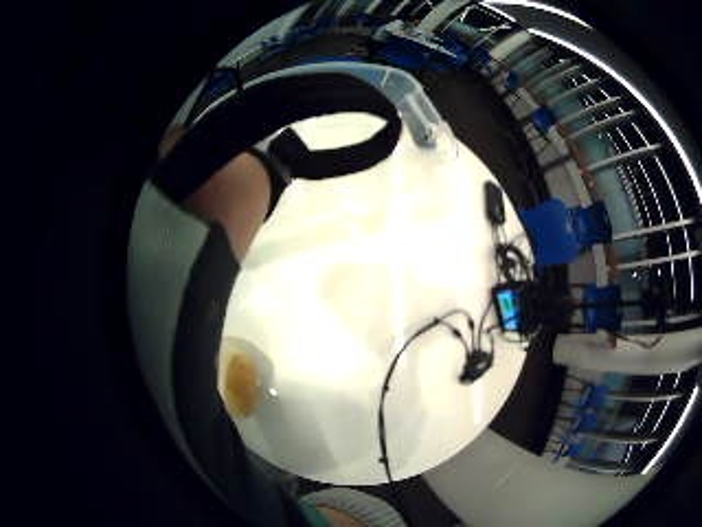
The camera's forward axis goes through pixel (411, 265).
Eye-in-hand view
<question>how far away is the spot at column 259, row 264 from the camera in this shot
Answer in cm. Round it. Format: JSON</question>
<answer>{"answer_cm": 26}</answer>
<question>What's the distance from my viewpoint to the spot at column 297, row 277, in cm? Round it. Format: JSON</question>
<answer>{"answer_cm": 28}</answer>
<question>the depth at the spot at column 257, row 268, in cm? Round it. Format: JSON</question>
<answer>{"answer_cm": 25}</answer>
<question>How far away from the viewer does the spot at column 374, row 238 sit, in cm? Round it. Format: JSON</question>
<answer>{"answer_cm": 34}</answer>
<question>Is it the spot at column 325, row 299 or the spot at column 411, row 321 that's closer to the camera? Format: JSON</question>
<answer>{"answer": "spot at column 325, row 299"}</answer>
